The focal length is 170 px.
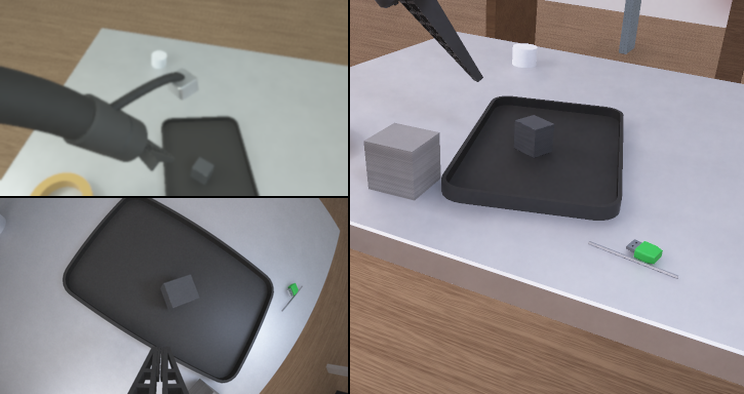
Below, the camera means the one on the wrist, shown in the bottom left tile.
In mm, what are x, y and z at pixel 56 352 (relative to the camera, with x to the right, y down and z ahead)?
(-157, 76, 186)

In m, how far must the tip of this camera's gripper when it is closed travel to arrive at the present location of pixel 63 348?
0.148

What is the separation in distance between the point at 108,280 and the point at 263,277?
0.739ft

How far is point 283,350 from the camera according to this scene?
0.247 m

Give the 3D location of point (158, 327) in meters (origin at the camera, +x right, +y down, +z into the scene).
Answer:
(-0.019, 0.039, 0.214)

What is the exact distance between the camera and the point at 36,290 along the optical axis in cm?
19.1

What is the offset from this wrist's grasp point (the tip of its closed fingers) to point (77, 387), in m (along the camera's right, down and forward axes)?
(-0.119, 0.079, 0.050)

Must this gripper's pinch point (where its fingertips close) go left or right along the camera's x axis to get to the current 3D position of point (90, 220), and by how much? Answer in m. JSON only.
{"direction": "left", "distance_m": 0.111}

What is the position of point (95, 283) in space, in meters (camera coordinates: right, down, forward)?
(-0.100, -0.016, 0.206)

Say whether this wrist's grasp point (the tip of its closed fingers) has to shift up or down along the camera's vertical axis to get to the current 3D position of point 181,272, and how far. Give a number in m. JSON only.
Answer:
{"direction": "up", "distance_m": 0.074}

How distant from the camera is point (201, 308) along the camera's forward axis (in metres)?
0.227

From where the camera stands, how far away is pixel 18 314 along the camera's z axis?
0.591 feet

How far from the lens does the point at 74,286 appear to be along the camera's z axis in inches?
7.87

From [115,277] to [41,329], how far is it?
131 millimetres

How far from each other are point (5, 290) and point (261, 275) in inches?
15.86

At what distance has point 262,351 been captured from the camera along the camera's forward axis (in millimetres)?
239

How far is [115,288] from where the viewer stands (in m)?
0.210

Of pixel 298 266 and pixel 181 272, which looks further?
pixel 298 266

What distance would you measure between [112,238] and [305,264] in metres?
0.363

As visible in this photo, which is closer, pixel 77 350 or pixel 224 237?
pixel 77 350

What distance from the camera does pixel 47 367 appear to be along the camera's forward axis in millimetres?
181

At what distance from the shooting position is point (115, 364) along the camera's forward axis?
0.200 meters

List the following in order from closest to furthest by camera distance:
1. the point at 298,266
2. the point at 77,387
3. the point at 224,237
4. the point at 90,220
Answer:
1. the point at 77,387
2. the point at 90,220
3. the point at 224,237
4. the point at 298,266

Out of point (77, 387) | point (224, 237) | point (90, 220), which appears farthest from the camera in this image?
point (224, 237)

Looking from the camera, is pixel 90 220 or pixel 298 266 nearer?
pixel 90 220

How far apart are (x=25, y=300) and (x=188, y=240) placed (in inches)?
9.94

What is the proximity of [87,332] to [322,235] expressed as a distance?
0.549 metres
